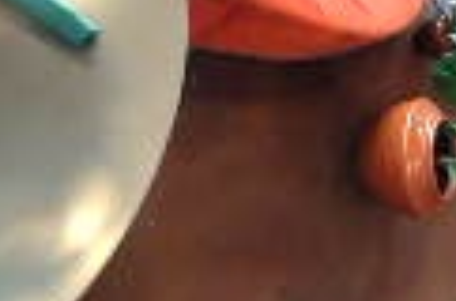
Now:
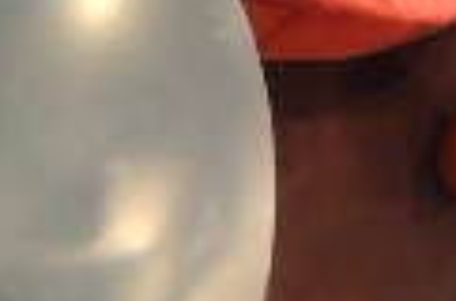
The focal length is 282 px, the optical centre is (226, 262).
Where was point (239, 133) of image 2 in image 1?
[165, 38]
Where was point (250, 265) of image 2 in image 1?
[161, 105]
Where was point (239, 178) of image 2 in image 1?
[161, 59]
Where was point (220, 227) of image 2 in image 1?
[147, 80]
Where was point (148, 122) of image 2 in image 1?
[119, 24]
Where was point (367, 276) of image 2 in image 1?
[285, 251]
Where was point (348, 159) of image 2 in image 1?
[274, 145]
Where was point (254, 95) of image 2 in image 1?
[176, 23]
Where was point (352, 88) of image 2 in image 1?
[284, 86]
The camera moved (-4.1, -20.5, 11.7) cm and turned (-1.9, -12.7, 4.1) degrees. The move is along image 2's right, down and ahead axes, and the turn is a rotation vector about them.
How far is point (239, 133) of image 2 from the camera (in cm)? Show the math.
In image 1: (165, 38)
Lens distortion: too large to triangulate
Depth ≈ 18.4 cm
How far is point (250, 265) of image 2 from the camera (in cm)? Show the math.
In image 1: (161, 105)
Lens distortion: too large to triangulate
Depth ≈ 20.9 cm
